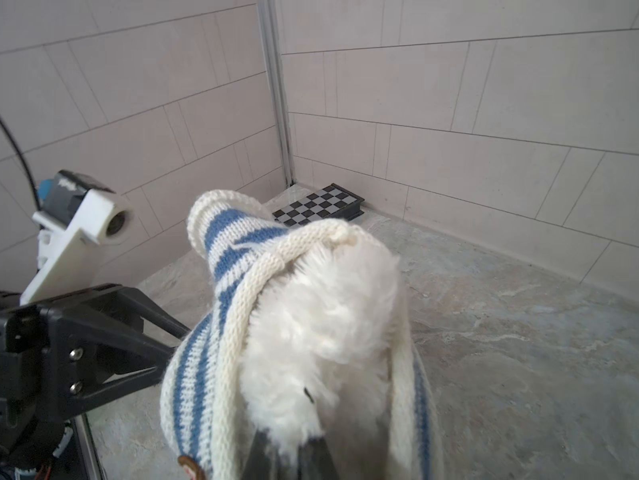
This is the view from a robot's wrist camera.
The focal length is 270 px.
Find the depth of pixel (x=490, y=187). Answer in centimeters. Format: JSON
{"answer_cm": 57.2}
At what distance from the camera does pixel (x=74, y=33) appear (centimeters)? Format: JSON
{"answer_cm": 45.4}
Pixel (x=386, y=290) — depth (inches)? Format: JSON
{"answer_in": 3.5}
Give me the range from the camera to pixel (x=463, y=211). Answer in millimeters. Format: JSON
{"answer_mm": 626}
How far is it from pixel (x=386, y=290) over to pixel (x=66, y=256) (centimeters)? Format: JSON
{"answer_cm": 20.3}
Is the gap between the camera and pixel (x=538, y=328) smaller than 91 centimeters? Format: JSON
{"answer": true}
